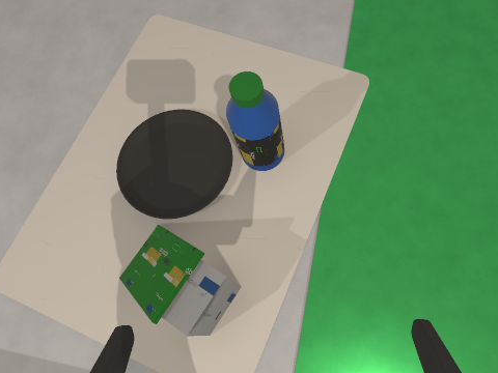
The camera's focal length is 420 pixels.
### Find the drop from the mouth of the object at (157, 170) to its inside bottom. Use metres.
0.008

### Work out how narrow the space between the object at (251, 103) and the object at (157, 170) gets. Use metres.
0.009

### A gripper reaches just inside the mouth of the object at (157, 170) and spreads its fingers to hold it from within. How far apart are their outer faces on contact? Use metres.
0.135

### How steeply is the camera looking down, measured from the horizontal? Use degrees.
69

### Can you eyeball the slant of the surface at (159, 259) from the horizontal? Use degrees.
45

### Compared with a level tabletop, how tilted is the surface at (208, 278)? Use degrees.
0

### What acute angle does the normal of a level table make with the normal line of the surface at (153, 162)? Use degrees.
0

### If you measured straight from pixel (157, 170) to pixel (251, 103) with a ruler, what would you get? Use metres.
0.184

